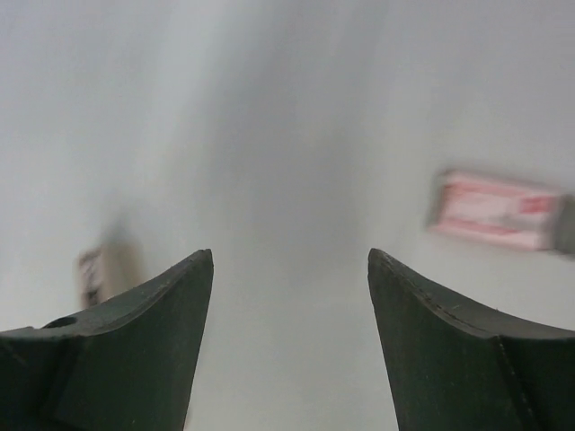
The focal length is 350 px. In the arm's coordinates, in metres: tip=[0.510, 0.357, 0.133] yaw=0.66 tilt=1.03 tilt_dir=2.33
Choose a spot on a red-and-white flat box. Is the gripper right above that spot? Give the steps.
Red-and-white flat box: at (494, 208)
Spot straight below the gripper: (314, 261)
Error right in the picture ≈ 0.120 m
Error up in the picture ≈ 0.032 m
Picture right, in the arm's axes = (cos(yaw), sin(yaw)) = (cos(0.66), sin(0.66)) = (0.790, 0.613)
Picture up, in the arm's axes = (-sin(yaw), cos(yaw)) = (-0.613, 0.790)
Move = error right · picture right + error up · picture up = 0.120 · (0.790, 0.613) + 0.032 · (-0.613, 0.790) = (0.075, 0.099) m
Goal = tip + move = (0.510, 0.357) + (0.075, 0.099) = (0.585, 0.456) m
Distance to move = √(0.075² + 0.099²) = 0.124 m
Lined up (within 0.02 m)? 0.124 ≥ 0.02, so no
